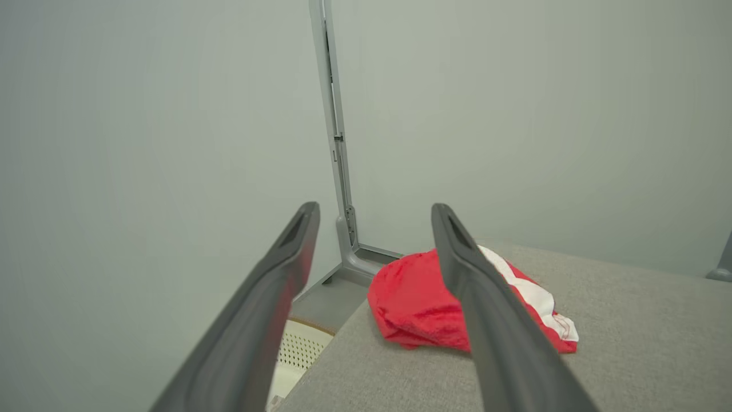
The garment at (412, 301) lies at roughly 315 mm from the camera.
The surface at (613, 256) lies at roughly 642 mm from the camera.
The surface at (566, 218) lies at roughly 673 mm from the camera.
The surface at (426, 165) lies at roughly 824 mm from the camera.
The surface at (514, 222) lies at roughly 744 mm from the camera.
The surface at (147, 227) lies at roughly 479 mm from the camera.
